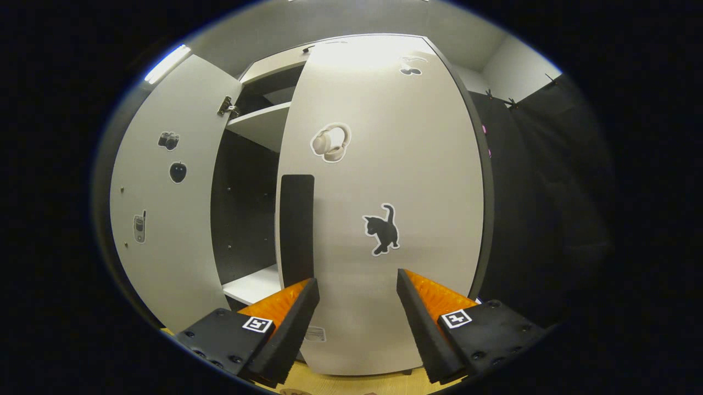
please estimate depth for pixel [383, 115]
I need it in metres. 0.19m.
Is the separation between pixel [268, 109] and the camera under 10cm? No.
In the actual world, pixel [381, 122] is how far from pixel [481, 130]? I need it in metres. 0.15m.
